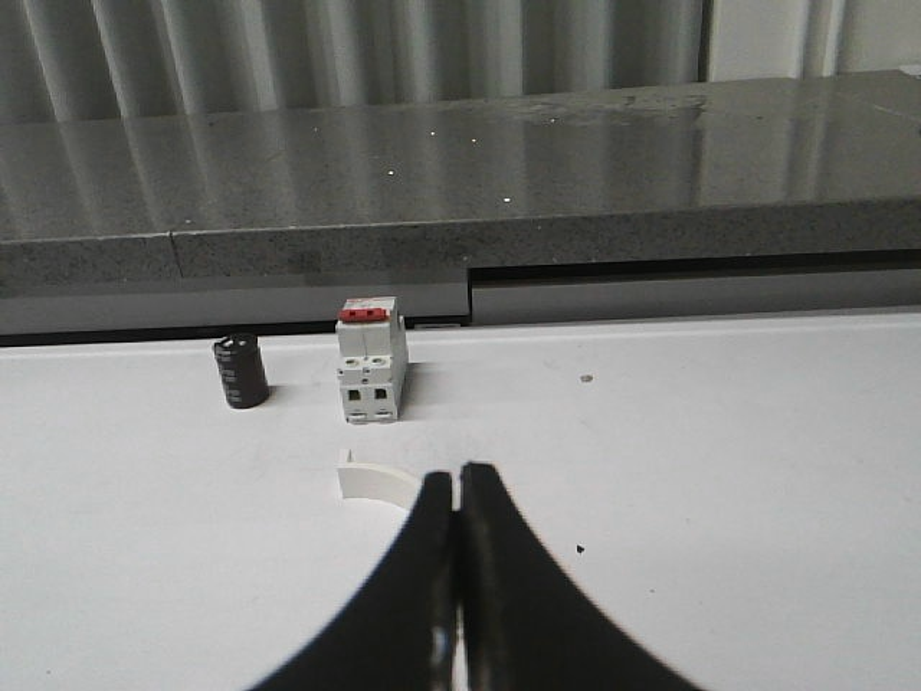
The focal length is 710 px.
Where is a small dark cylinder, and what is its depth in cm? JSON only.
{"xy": [238, 356], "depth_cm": 47.9}
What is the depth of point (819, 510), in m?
0.374
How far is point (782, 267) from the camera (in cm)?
56.8
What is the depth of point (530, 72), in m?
1.037
